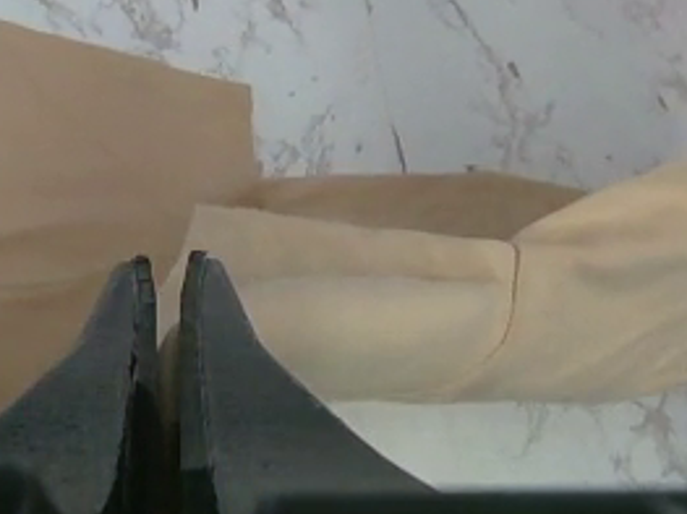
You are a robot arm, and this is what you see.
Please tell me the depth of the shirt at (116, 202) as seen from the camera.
64.0 cm
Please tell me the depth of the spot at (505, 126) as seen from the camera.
77.4 cm
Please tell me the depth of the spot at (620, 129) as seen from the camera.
81.5 cm
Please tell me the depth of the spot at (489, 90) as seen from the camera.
78.1 cm
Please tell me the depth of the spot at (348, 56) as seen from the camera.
74.5 cm
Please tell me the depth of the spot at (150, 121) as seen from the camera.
66.7 cm
